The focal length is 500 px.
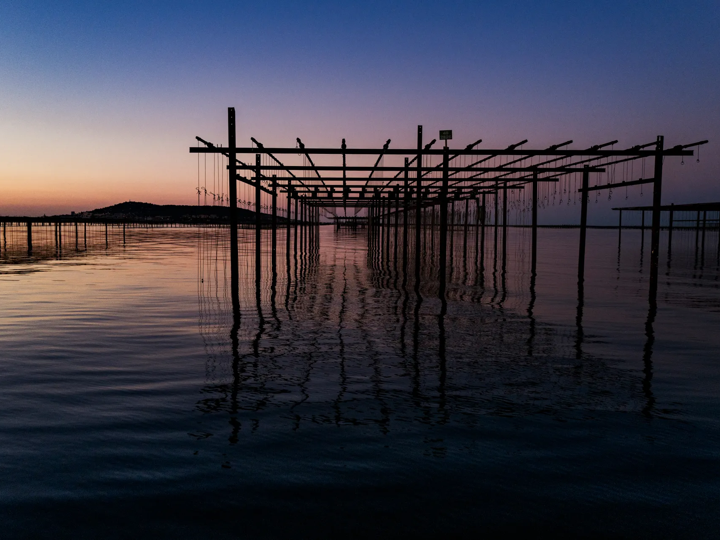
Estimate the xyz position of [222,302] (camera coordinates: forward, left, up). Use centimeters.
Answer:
(1312, 364, -86)

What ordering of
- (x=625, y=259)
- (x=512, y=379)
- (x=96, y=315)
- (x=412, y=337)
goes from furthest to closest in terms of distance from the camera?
(x=625, y=259) → (x=96, y=315) → (x=412, y=337) → (x=512, y=379)

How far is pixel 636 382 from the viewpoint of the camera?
661 cm

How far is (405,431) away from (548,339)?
5.23m

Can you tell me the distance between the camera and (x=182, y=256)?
104ft

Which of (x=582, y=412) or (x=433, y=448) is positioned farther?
(x=582, y=412)

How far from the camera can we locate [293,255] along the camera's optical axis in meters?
31.2

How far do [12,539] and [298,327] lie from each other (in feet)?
22.6

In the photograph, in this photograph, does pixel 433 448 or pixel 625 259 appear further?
pixel 625 259

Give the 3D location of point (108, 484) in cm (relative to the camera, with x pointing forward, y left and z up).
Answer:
(374, 191, -163)

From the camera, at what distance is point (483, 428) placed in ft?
16.2

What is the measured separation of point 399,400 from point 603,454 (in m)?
2.12

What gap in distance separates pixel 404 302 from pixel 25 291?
11533mm

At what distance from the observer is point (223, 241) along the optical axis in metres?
62.0

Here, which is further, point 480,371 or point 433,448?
point 480,371

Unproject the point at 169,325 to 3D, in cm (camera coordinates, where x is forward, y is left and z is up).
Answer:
(1014, 391, -113)

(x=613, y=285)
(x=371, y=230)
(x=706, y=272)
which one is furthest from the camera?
(x=371, y=230)

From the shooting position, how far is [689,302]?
14.4 m

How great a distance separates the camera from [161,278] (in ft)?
61.5

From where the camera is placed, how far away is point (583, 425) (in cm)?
505

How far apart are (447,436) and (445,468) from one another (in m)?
0.64

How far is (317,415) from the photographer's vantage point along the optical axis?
5205 mm

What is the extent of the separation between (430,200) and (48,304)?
860 inches
